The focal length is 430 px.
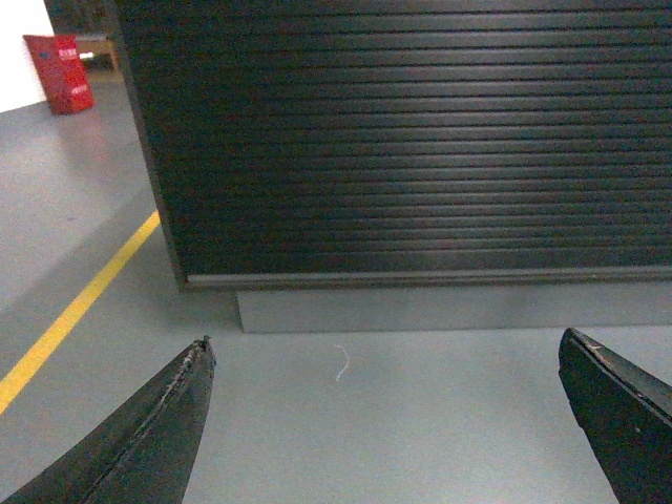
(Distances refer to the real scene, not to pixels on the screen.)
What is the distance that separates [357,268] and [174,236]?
349 mm

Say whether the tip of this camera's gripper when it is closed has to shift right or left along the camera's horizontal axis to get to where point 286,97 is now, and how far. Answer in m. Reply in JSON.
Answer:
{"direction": "left", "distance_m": 0.104}

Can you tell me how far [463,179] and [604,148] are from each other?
0.240 m

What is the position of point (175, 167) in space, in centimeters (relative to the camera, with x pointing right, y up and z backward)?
(-29.1, 16.1, -72.0)

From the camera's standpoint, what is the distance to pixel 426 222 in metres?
0.770

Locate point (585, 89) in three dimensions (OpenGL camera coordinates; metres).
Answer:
(0.379, 0.273, -0.665)

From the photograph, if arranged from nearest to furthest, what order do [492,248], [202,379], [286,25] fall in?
[202,379], [286,25], [492,248]

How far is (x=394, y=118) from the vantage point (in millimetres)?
689

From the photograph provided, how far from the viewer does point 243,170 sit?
721 mm

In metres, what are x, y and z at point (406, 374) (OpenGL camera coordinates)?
(0.126, -0.235, -0.879)

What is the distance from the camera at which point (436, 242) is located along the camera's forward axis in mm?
790

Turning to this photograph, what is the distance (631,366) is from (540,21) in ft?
2.281

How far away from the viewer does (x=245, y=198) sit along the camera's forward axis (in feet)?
2.451

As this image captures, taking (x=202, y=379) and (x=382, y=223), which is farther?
(x=382, y=223)

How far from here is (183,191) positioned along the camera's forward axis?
742 millimetres

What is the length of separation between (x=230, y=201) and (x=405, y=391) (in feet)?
1.625

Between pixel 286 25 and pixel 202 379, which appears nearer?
pixel 202 379

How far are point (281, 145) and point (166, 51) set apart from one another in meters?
0.218

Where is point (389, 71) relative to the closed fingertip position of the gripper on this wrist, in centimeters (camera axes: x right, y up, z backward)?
(5.8, 31.8, -55.4)

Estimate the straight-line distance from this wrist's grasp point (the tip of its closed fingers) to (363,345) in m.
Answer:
0.875

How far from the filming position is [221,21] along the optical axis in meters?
0.615

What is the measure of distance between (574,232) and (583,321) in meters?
0.285

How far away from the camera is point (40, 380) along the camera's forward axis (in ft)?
2.875

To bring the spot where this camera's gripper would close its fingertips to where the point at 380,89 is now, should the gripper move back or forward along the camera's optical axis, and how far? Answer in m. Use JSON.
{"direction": "forward", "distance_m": 0.568}

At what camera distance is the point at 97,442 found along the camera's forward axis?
0.070 meters

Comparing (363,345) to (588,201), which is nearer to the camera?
(588,201)

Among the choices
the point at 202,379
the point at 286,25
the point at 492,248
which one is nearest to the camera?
the point at 202,379
